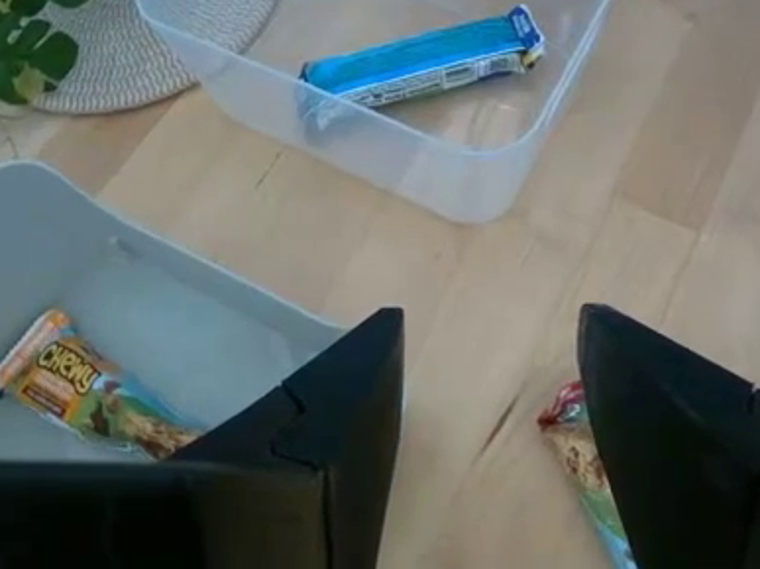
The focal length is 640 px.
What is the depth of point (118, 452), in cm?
27.5
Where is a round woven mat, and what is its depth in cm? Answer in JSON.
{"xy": [128, 44], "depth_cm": 37.7}
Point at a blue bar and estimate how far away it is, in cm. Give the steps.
Pixel: (423, 59)
Opposite edges: (416, 37), (431, 93)
Size in pixels = √((431 − 416)² + (93 − 37)²) = 58 px
True size ≈ 3.1 cm
Depth = focal length × true size / size in pixels = 640 × 3.1 / 58 = 34.2 cm
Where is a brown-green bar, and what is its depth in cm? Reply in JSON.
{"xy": [73, 383], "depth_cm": 27.3}
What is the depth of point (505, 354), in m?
0.290
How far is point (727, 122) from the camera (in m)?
0.333
